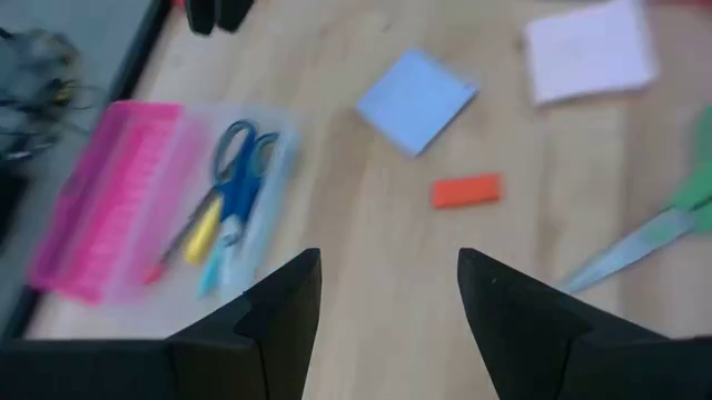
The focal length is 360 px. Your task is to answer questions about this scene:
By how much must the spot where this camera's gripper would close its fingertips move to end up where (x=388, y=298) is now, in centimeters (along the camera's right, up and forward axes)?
(1.3, -5.3, 16.2)

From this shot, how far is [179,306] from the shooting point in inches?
13.00

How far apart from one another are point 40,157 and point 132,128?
2.293 metres

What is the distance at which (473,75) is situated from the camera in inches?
12.14

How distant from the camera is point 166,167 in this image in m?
0.351

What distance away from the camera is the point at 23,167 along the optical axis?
210.6cm

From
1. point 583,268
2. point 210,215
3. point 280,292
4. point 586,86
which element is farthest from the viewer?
point 210,215

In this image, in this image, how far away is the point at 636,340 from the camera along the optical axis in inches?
2.20

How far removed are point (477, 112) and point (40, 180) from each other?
99.64 inches

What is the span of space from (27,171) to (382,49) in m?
2.618

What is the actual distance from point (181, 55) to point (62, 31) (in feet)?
9.279

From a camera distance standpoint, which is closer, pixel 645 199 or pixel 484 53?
pixel 645 199

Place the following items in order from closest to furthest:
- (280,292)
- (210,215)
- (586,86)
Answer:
(280,292) < (586,86) < (210,215)

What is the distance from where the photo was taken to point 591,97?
266mm

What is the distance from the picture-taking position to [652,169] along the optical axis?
0.239m

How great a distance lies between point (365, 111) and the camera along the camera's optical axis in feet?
1.069

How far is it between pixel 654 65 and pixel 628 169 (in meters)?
0.086

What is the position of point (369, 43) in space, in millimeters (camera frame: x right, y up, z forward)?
(11, 160, 360)

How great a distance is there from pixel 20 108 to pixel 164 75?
267.9 centimetres

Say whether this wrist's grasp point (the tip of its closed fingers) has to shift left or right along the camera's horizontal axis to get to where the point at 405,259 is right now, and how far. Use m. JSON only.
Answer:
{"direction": "right", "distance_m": 0.026}

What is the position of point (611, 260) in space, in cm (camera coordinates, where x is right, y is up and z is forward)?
(16.2, -3.7, 22.8)

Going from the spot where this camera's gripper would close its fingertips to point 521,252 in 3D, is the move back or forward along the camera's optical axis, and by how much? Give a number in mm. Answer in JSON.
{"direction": "forward", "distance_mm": 141}

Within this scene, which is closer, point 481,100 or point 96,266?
point 481,100

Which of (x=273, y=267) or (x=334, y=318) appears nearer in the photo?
(x=334, y=318)

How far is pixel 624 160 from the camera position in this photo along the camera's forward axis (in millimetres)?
247

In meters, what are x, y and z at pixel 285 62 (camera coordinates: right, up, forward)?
(-0.080, 0.153, 0.392)

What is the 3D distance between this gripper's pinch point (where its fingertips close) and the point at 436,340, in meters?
0.166
